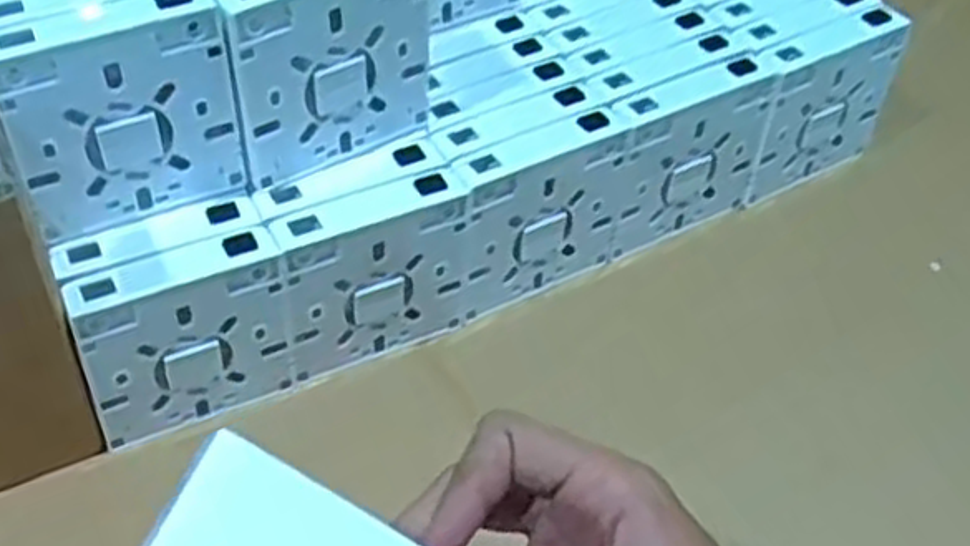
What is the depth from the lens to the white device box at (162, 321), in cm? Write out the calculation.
Edge pixels: (80, 363), (282, 292)
Physical size across the line of sight: about 9.0 cm
Apparent size = sqrt((282 - 80)^2 + (363 - 292)^2) = 214 px
Focal length: about 1090 px
Depth = focal length * physical size / apparent size = 1090 * 9.0 / 214 = 45.8 cm
